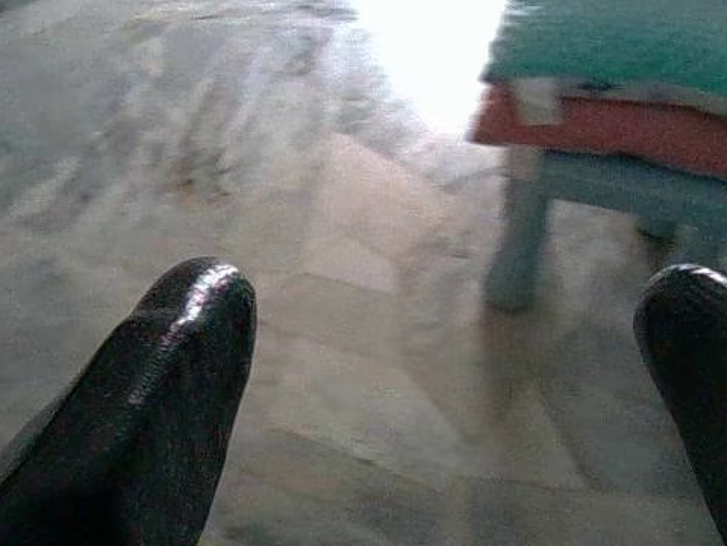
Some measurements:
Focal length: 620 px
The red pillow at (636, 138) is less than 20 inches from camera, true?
no
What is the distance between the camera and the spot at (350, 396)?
37.1 inches
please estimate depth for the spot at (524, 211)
35.3 inches
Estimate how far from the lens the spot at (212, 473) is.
3.5 inches
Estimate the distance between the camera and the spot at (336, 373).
38.1 inches
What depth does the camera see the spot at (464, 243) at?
45.1 inches
